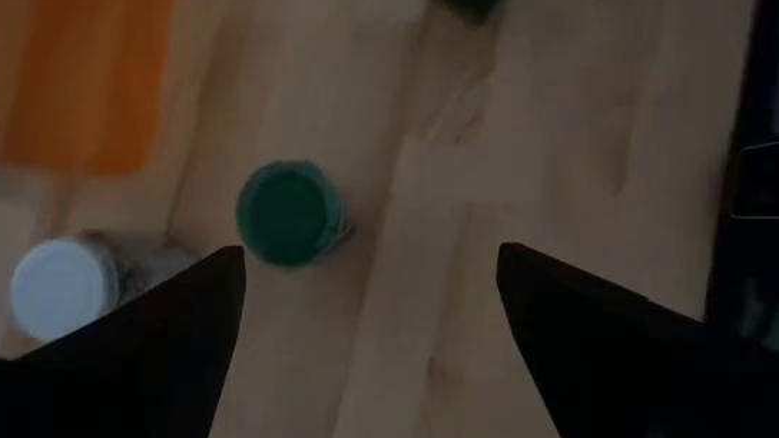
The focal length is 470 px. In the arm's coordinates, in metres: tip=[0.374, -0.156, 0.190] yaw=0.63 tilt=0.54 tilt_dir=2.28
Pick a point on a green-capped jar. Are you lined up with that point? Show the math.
Green-capped jar: pixel (288, 212)
Spot straight below the gripper: (363, 272)
Offset right in the picture ≈ -0.032 m
Offset up in the picture ≈ 0.024 m
Picture right, in the arm's axes = (cos(yaw), sin(yaw)) = (cos(0.63), sin(0.63)) = (0.808, 0.589)
Picture up, in the arm's axes = (-sin(yaw), cos(yaw)) = (-0.589, 0.808)
Move = offset right × picture right + offset up × picture up = -0.032 × (0.808, 0.589) + 0.024 × (-0.589, 0.808) = (-0.040, 0.001) m
Goal = tip + move = (0.374, -0.156) + (-0.040, 0.001) = (0.334, -0.155) m
Distance to move = √((-0.040)² + 0.001²) = 0.040 m
Lined up (within 0.02 m)? 0.040 ≥ 0.02, so no
